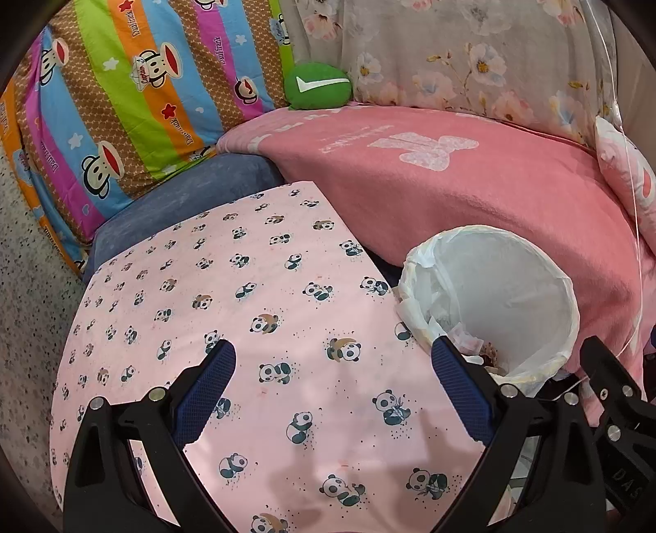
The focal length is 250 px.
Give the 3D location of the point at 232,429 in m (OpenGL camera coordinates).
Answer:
(-0.100, -0.158, -0.197)

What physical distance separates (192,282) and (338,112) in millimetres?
933

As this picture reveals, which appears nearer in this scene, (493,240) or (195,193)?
(493,240)

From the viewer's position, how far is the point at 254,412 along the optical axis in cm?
21.1

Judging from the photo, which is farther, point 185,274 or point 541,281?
point 185,274

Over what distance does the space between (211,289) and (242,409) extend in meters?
0.193

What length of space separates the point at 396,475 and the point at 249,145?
997mm

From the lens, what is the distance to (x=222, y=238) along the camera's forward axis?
437 mm

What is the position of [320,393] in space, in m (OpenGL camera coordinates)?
(-0.013, -0.119, -0.221)

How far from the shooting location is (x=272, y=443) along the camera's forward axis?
18.6cm

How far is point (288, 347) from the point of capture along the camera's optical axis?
0.855ft

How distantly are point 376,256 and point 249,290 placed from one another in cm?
38.4

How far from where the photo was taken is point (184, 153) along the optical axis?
869 millimetres

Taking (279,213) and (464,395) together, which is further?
(279,213)

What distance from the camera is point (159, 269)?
1.325 ft

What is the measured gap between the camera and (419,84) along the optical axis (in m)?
0.835

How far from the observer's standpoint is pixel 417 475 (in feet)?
0.485
